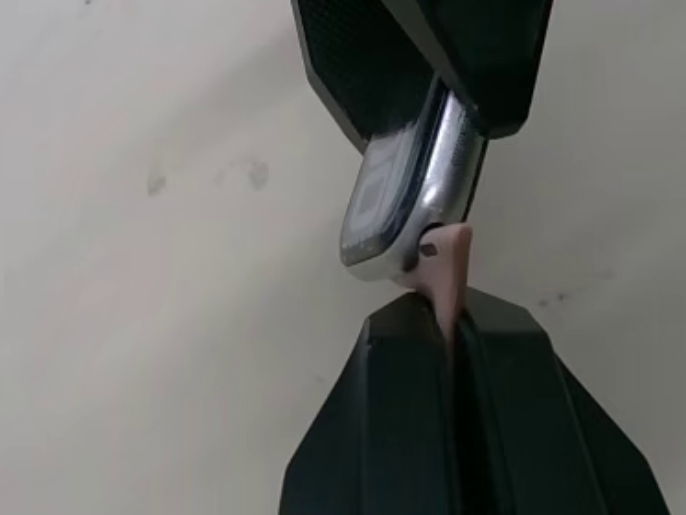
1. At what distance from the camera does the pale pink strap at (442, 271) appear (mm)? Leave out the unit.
91
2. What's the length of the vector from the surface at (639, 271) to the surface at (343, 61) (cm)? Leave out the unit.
8.7
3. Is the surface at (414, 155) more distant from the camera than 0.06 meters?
yep
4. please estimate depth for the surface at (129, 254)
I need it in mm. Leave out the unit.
282
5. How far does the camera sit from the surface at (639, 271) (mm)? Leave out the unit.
164
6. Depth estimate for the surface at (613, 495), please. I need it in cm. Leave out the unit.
6.3
